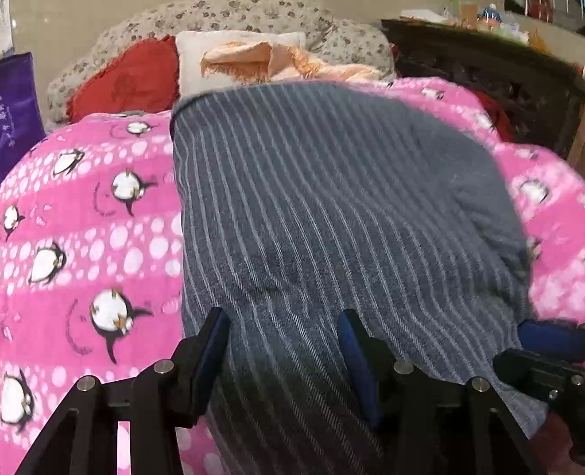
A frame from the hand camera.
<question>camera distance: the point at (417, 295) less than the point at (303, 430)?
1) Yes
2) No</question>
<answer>2) No</answer>
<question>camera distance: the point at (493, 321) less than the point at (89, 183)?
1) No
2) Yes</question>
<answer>2) Yes</answer>
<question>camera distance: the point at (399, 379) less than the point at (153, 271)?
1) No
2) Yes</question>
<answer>2) Yes</answer>
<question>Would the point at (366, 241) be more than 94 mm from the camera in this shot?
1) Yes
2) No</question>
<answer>1) Yes</answer>
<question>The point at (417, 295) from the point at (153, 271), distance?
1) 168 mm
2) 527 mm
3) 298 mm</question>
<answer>1) 168 mm</answer>
